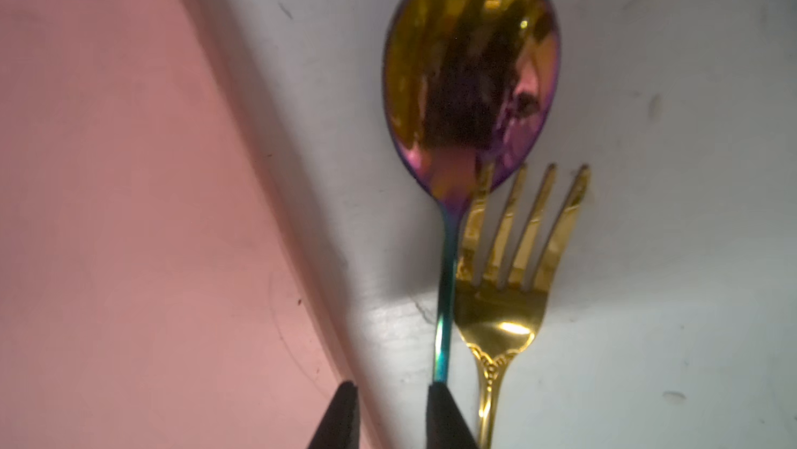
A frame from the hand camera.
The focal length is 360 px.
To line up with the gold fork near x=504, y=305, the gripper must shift right.
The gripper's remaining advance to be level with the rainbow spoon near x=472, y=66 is 18 millimeters.
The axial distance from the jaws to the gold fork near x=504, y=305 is 20 millimeters.
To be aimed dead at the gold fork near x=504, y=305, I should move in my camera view up.
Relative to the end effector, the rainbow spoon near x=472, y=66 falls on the right.
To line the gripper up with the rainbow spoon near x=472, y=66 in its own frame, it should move 17 millimeters to the right and 76 millimeters up.
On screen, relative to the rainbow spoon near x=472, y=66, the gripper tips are lower.
